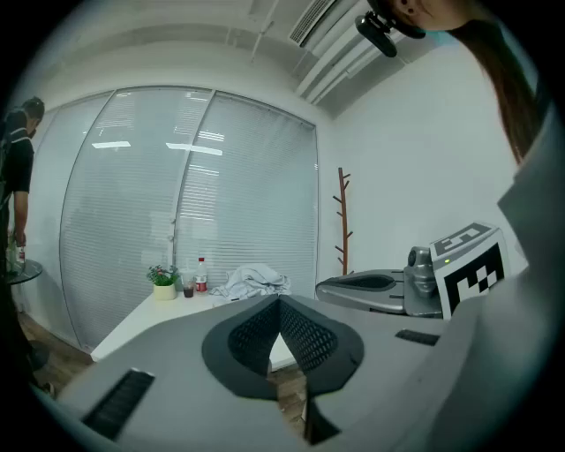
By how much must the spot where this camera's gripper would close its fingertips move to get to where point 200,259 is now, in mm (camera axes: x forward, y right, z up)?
(560, -470, -133)

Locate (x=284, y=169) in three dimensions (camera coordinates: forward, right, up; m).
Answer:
(1.056, 0.015, 0.476)

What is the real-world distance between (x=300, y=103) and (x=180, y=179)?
1.513 meters

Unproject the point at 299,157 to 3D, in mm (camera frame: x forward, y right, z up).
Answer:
(1138, 154, 631)

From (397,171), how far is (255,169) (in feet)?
3.654

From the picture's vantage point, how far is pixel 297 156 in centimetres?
113.0

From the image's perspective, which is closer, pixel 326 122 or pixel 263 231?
pixel 263 231

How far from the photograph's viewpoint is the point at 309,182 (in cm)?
115.8

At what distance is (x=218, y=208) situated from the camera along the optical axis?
809 mm

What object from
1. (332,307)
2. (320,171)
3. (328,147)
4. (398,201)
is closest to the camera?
(332,307)

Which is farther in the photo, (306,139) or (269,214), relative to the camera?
(306,139)

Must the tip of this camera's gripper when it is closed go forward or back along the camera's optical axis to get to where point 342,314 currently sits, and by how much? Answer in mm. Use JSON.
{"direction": "back", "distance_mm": 40}

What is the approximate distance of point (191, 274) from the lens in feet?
2.062

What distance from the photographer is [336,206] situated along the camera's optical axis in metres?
1.236

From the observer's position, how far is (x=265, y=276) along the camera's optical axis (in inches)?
28.88

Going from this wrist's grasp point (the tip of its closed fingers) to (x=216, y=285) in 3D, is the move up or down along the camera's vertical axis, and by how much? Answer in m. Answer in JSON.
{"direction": "down", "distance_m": 0.328}

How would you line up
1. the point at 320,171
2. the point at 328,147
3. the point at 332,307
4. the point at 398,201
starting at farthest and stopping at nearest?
the point at 328,147, the point at 320,171, the point at 398,201, the point at 332,307

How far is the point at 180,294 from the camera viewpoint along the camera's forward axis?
0.608 meters

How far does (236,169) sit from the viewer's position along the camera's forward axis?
2.875ft

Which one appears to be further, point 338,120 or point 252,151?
point 338,120

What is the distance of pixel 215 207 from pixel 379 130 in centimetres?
156.5

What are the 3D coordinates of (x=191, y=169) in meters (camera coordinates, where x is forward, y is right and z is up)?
(0.739, -0.606, 0.378)

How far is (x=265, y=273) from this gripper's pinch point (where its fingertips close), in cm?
68.4

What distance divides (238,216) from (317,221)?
65.7 centimetres

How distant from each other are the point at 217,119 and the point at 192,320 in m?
1.271

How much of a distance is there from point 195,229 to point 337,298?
2.810ft

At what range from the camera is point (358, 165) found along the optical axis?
3.647 feet
